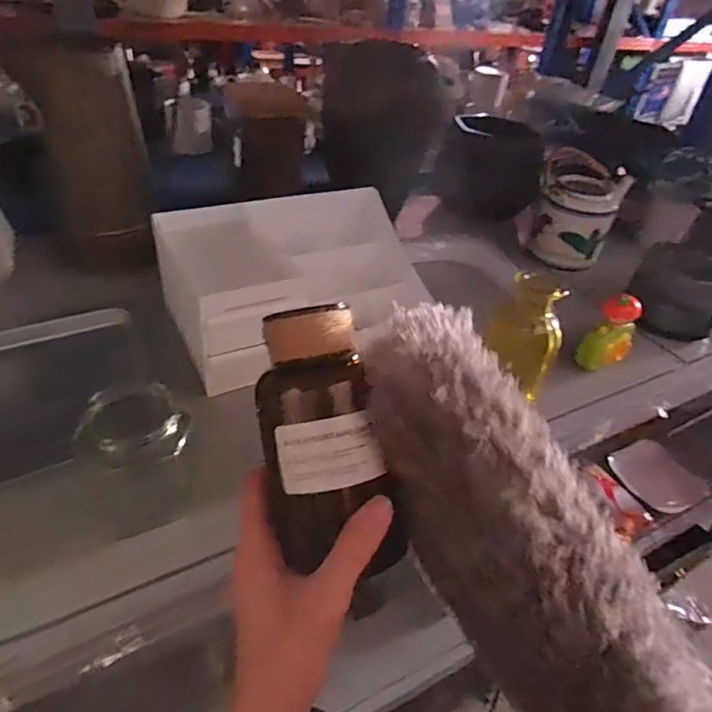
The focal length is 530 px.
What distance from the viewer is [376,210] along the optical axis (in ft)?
2.188

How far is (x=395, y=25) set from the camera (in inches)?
91.26

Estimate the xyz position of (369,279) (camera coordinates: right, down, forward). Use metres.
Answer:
(0.017, -0.095, 0.655)

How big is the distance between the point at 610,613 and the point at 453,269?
0.636 m

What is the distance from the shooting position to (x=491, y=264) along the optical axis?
2.534 feet

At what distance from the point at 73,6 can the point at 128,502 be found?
2019 mm

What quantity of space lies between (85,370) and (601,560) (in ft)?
1.691

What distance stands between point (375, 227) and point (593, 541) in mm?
451

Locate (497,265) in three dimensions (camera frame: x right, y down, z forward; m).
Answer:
(0.204, -0.132, 0.769)

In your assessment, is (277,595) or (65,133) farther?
(65,133)

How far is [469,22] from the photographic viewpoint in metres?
2.405

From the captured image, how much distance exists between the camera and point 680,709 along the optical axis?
321 mm

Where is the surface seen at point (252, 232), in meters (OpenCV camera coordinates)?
(-0.120, -0.144, 0.611)

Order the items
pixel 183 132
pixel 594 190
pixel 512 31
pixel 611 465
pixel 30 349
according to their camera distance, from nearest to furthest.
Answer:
pixel 30 349
pixel 594 190
pixel 183 132
pixel 611 465
pixel 512 31

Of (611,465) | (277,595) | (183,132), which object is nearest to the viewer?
(277,595)

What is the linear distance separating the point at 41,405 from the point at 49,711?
1.800 ft

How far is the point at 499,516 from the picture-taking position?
30.0 centimetres

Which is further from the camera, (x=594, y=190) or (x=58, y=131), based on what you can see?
(x=594, y=190)

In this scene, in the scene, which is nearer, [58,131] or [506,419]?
[506,419]

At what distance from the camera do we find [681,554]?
1.613m

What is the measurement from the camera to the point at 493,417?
309 millimetres

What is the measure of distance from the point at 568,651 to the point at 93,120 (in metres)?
0.674

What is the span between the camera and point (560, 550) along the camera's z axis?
1.031 feet
